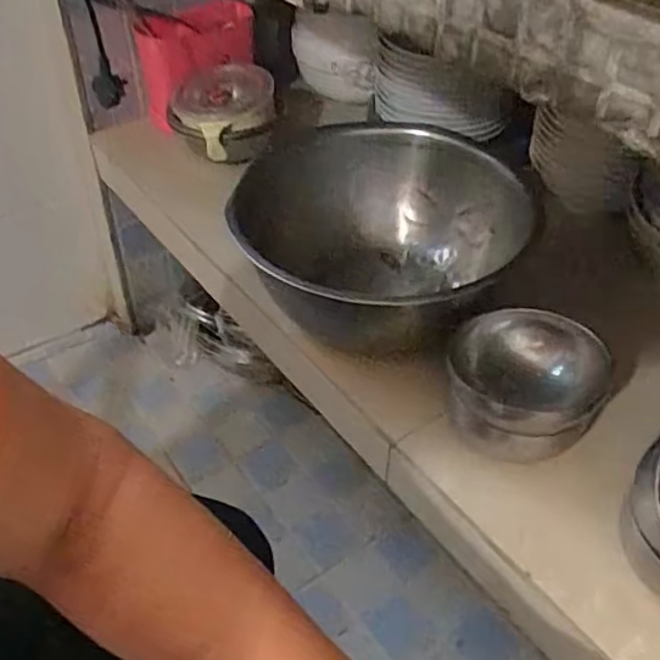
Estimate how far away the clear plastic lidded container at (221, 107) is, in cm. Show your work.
Endpoints: (167, 113), (275, 113)
Actual span ≈ 13.9 cm
Span in the image = 275 - 167 = 108 px
Focal length ≈ 700 px
Distance = focal length × actual span / span in the image = 700 × 13.9 / 108 = 90.1 cm
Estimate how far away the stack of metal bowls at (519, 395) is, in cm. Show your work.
Endpoints: (447, 385), (611, 385)
Actual span ≈ 13.0 cm
Span in the image = 611 - 447 = 164 px
Distance = focal length × actual span / span in the image = 700 × 13.0 / 164 = 55.5 cm
